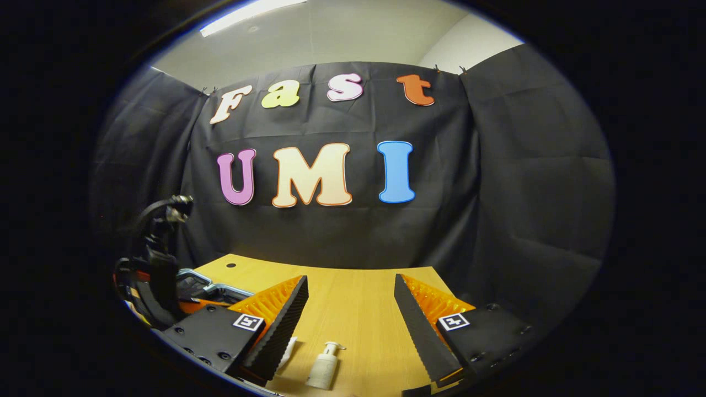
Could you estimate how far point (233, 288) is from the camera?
Depth: 16.9 inches.

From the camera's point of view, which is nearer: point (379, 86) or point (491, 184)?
That would be point (491, 184).

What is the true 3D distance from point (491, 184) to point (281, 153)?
About 42.4 inches apart.

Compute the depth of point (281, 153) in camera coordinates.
Somewhere near 32.1 inches.

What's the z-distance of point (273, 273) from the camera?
That's 28.4 inches.

